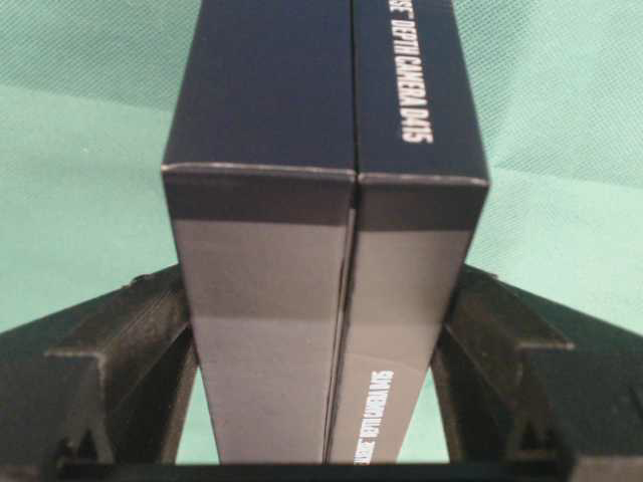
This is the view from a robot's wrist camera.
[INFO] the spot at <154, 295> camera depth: 0.119 m.
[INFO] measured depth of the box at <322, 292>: 0.111 m.
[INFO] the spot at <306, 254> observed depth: 0.102 m.
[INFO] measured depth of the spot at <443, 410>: 0.133 m.
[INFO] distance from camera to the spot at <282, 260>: 0.103 m.
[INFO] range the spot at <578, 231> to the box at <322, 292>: 0.168 m.
